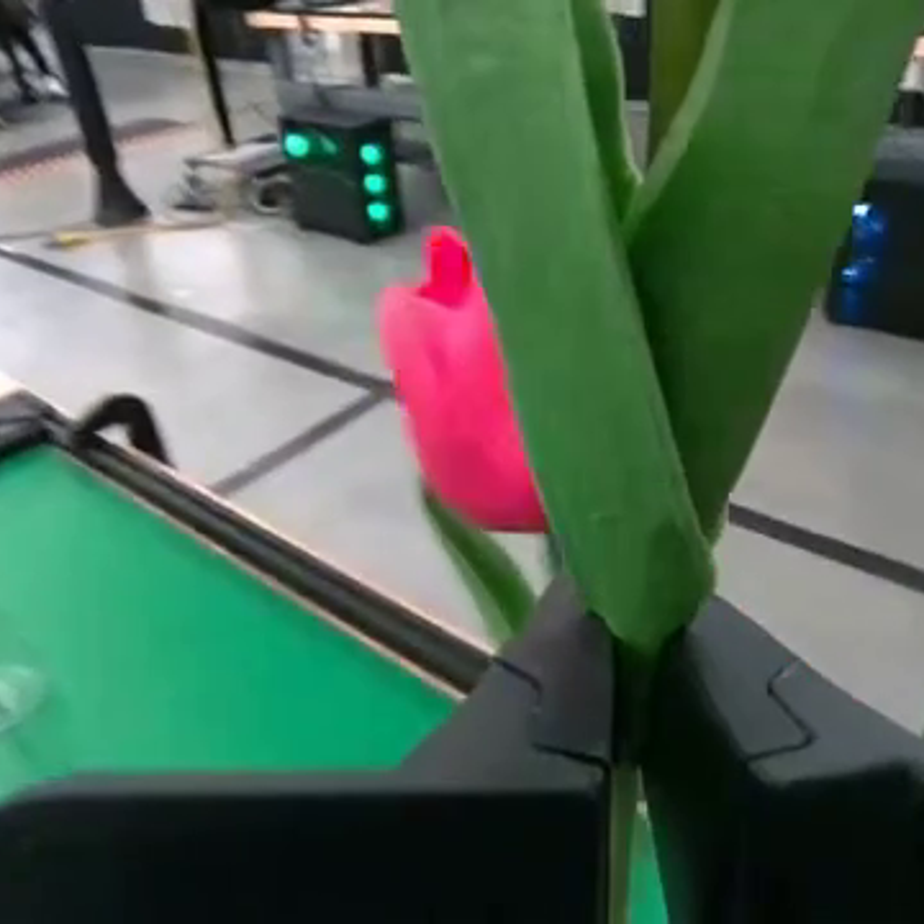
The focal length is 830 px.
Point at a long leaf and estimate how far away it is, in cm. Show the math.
Pixel: (737, 216)
Edges: (641, 190), (827, 269)
Size in pixels = √((827 − 641)² + (269 − 190)²) = 202 px
True size ≈ 2.0 cm
Depth = focal length × true size / size in pixels = 830 × 2.0 / 202 = 8.2 cm
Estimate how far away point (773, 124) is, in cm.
7.2
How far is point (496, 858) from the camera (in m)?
0.03
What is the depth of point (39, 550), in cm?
61.9
